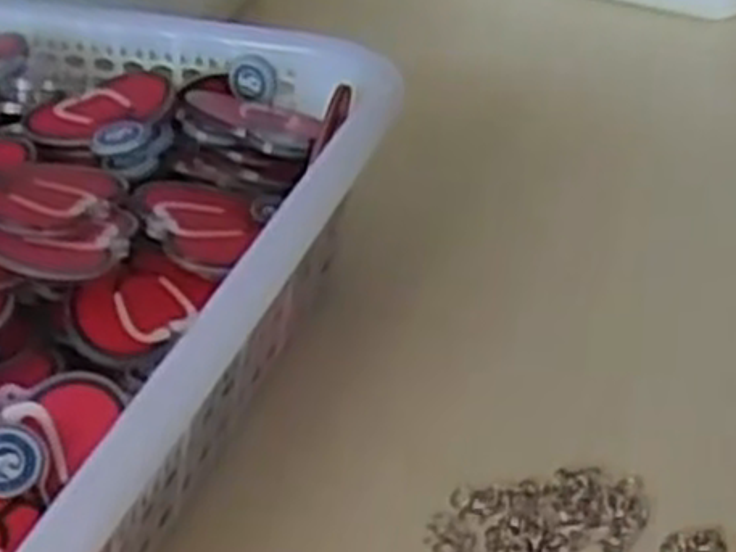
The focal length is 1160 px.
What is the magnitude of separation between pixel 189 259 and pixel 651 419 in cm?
55.1

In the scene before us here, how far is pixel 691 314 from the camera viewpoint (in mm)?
793

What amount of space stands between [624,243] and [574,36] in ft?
0.53

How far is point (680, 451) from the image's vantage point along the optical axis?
2.726 ft

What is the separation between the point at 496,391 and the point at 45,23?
0.44 metres

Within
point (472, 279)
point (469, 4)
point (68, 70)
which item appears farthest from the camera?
point (472, 279)

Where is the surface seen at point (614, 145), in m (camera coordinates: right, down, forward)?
(0.153, -0.081, 0.707)

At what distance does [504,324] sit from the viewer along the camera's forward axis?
787 mm

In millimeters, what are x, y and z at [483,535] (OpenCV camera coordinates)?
(35, 77, 344)

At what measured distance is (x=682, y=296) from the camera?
0.78 meters

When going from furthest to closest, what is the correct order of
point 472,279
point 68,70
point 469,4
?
point 472,279
point 469,4
point 68,70

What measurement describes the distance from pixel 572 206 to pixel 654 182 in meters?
0.06

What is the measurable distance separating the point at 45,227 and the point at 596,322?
0.51m

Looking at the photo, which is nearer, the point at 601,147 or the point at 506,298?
the point at 601,147

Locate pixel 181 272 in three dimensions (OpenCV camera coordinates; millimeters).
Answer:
(-54, -1, 353)

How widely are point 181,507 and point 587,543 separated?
0.12 m

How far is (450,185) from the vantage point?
72.4 cm

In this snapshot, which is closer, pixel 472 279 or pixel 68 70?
pixel 68 70

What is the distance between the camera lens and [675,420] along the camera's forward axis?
831mm

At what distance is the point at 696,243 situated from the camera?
0.76 meters

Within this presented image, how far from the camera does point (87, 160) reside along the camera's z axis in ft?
1.31

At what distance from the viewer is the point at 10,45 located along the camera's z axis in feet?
1.50

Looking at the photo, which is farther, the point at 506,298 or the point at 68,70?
the point at 506,298
